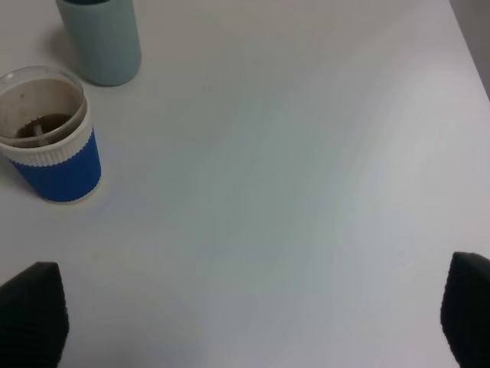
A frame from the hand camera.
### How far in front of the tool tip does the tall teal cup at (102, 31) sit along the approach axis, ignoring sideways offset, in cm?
~32.5 cm.

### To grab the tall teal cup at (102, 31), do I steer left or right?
Left.

